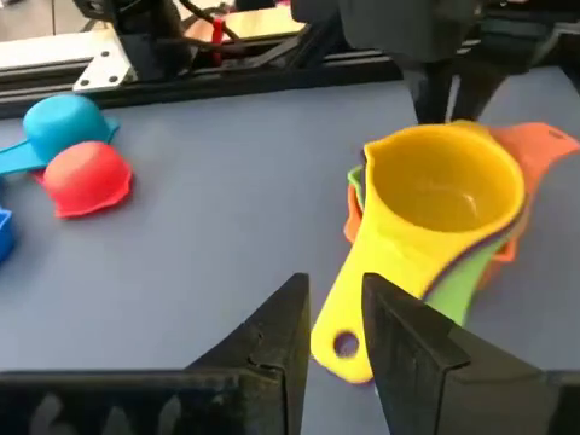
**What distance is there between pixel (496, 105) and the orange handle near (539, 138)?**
4.7 inches

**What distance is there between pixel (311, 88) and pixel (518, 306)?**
9.7 inches

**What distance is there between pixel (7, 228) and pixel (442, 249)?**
11.4 inches

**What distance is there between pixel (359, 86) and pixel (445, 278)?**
9.3 inches

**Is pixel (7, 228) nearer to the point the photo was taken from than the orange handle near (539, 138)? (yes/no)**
no

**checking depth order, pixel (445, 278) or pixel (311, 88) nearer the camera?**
pixel (445, 278)

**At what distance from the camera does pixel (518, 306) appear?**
7.9 inches

